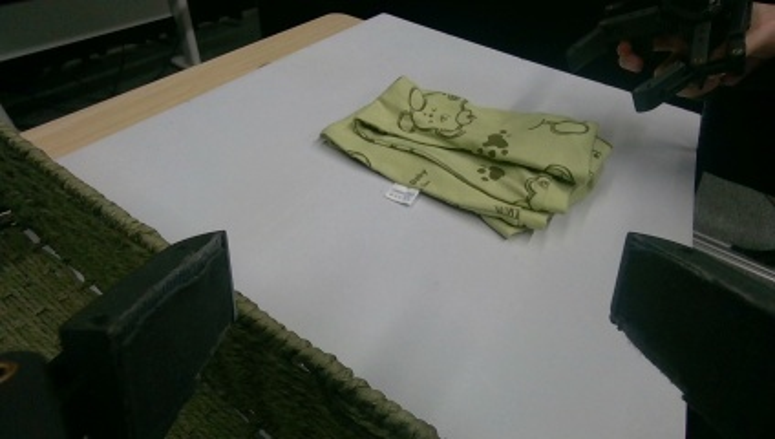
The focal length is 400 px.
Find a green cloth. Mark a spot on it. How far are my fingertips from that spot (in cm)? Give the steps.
Where the fingertips would meet: at (421, 245), depth ≈ 11.4 cm
Green cloth: at (509, 163), depth ≈ 37.3 cm
Forward = object depth − fingertip depth = 37.3 − 11.4 = 25.9 cm
Right of the fingertips ≈ 10.5 cm
Down from the fingertips ≈ -6.0 cm
Distance = √(forward² + right² + down²) = √(25.9² + 10.5² + (-6.0)²) = 28.6 cm
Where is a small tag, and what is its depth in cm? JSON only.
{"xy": [403, 194], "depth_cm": 35.2}
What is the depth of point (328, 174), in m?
0.366
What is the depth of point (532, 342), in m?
0.266
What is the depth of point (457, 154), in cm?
38.6
